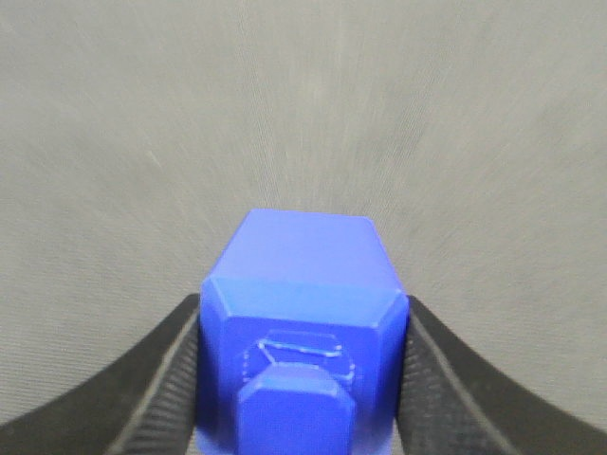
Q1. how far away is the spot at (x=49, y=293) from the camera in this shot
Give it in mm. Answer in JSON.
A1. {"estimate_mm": 328}

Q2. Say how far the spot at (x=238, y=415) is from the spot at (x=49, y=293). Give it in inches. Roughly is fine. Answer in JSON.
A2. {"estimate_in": 11}

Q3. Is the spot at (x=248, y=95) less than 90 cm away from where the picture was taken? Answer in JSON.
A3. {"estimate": true}

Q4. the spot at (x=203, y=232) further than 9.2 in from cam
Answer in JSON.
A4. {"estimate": true}

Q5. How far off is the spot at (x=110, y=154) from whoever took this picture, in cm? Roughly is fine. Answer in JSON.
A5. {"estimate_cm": 36}

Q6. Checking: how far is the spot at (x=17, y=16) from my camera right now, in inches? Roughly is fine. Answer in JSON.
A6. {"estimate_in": 16}

